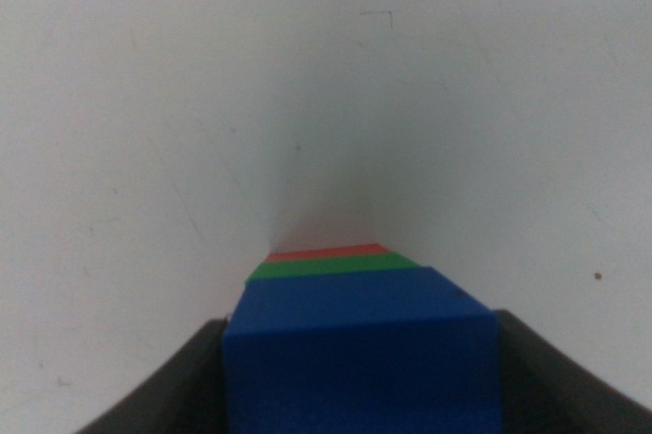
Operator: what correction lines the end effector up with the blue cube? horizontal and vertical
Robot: 2 millimetres left, 5 millimetres up.
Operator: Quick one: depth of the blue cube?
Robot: 111 millimetres.
